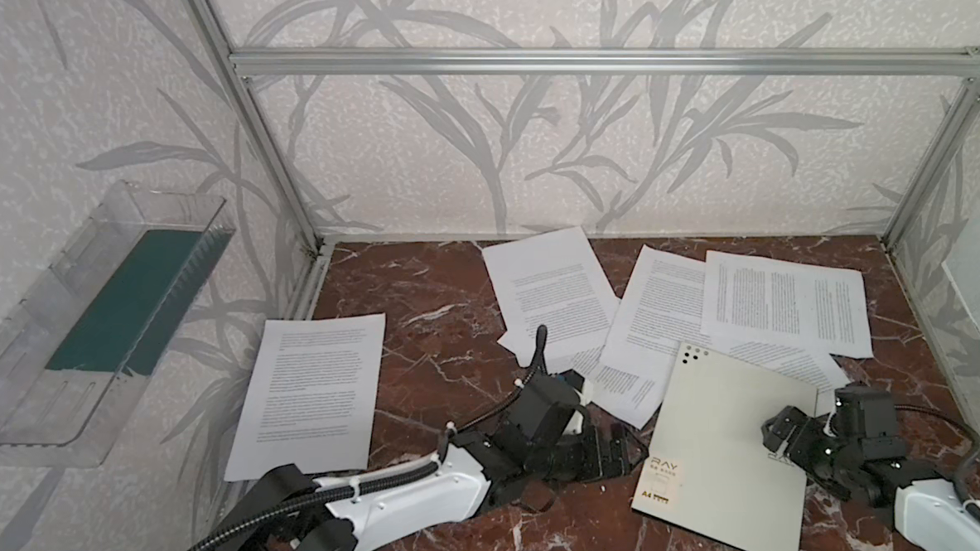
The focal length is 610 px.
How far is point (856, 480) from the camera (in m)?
0.668
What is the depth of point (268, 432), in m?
0.970
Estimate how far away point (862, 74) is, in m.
1.019
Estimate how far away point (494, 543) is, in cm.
86.2
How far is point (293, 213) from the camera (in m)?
1.147
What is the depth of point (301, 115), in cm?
105.2
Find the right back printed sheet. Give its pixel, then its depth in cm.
(822, 308), 113.8 cm
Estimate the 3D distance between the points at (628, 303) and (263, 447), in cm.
65.2
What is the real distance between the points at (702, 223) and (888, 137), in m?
0.370
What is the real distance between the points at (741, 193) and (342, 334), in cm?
80.3
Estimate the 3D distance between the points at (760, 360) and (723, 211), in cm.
33.3
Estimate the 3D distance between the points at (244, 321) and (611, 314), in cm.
63.9
